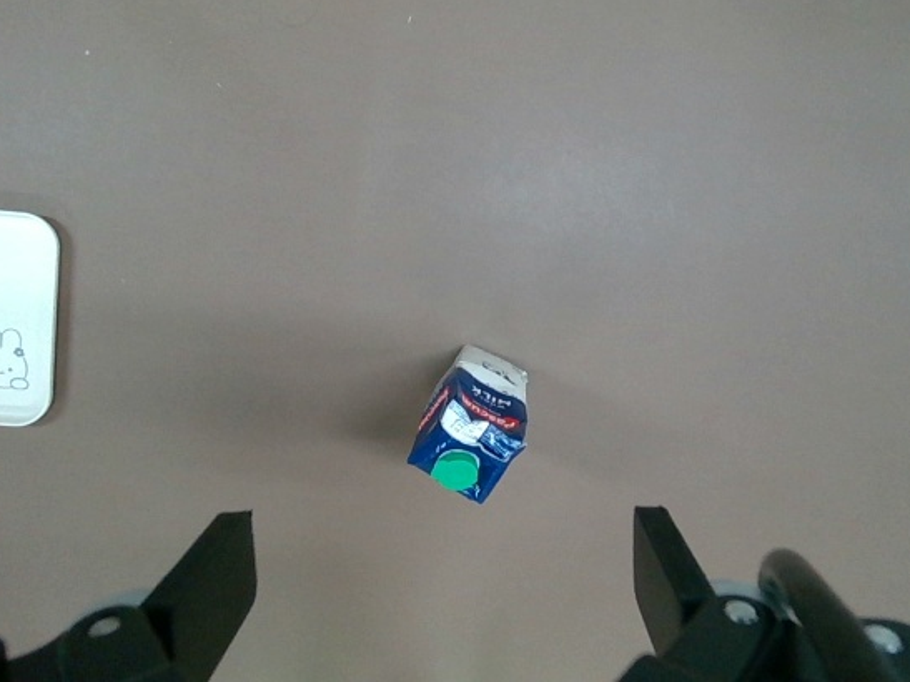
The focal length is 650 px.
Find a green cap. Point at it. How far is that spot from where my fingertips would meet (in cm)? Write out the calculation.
Where the fingertips would meet: pixel (443, 519), depth ≈ 16.4 cm
Green cap: pixel (455, 469), depth ≈ 48.0 cm
Forward = object depth - fingertip depth = 48.0 - 16.4 = 31.6 cm
Right of the fingertips ≈ -1.3 cm
Down from the fingertips ≈ 7.8 cm
Total distance = sqrt(forward^2 + right^2 + down^2) = sqrt(31.6^2 + (-1.3)^2 + 7.8^2) = 32.6 cm
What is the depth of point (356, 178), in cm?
66.1
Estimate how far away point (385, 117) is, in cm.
65.8
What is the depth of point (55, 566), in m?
0.679
